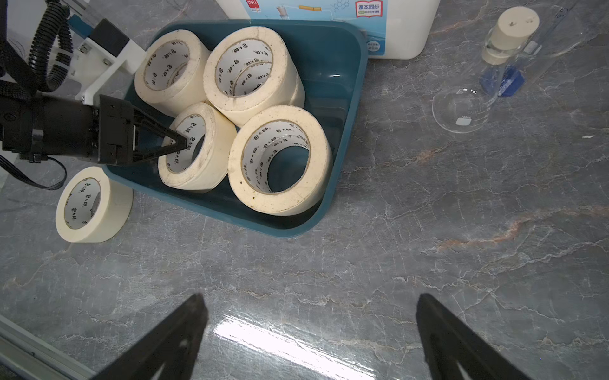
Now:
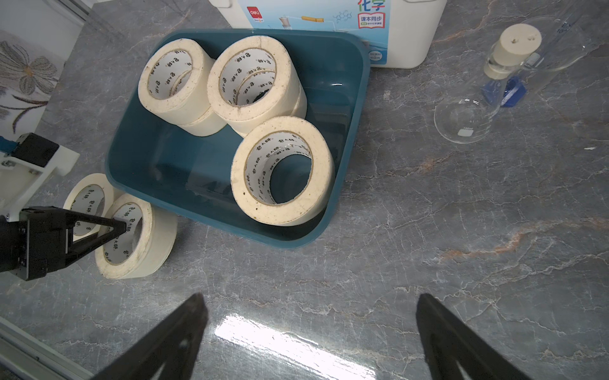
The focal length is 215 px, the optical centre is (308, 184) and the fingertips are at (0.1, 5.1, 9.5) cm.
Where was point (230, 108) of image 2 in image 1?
[226, 98]
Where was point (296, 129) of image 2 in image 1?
[293, 118]
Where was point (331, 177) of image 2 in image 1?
[329, 165]
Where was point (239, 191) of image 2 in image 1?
[236, 180]
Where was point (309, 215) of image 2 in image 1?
[307, 204]
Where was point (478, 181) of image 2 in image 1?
[477, 171]
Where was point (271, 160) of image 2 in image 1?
[268, 151]
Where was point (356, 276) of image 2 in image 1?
[355, 267]
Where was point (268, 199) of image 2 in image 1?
[266, 189]
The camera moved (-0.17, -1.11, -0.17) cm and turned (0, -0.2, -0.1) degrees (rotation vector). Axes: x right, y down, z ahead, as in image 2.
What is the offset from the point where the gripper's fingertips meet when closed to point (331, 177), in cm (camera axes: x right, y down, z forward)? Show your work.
In image 1: (329, 165)
Lens distortion: small, but non-square pixels can throw off triangulation
Depth ≈ 22.5 cm
Right of the camera = (x - centre x) × depth / focal length = (331 - 308) × 22.5 / 215 = 2.4 cm
Down from the camera = (y - centre y) × depth / focal length = (177 - 184) × 22.5 / 215 = -0.7 cm
From the fingertips = (right, down, depth) - fingertips = (2.4, -0.7, 22.5) - (0.1, 5.1, 9.5) = (2.3, -5.8, 13.0) cm
Would the fingertips close on that exact spot? no
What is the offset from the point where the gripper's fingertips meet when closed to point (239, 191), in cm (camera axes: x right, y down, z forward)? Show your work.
In image 1: (236, 180)
Lens distortion: small, but non-square pixels can throw off triangulation
Depth ≈ 24.0 cm
Right of the camera = (x - centre x) × depth / focal length = (239 - 308) × 24.0 / 215 = -7.7 cm
Down from the camera = (y - centre y) × depth / focal length = (191 - 184) × 24.0 / 215 = 0.8 cm
From the fingertips = (right, down, depth) - fingertips = (-7.7, 0.8, 24.0) - (0.1, 5.1, 9.5) = (-7.8, -4.3, 14.5) cm
Would the fingertips close on that exact spot? no
